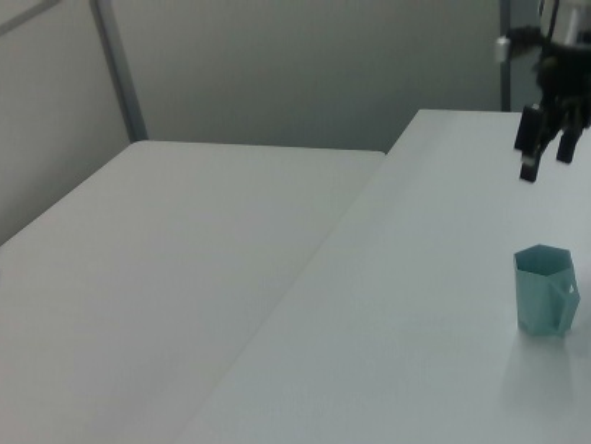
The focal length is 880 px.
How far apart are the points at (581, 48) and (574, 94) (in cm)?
5.8
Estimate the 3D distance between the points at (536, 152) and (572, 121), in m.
0.089
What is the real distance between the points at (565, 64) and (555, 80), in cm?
2.3
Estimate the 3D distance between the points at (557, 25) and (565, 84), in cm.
7.0
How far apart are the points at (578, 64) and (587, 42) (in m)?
0.034
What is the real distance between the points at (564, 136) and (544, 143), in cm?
9.2
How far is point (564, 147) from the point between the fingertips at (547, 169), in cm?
4.7
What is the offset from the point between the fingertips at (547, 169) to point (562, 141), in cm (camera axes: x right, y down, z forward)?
2.5, -4.0, 1.7
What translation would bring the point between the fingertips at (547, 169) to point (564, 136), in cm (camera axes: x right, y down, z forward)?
2.6, -4.7, 1.2
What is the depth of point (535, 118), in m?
1.072
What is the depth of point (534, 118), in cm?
107.3
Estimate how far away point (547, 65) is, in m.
1.071
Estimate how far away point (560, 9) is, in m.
1.023
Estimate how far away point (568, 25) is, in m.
1.025
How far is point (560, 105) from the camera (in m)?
1.094
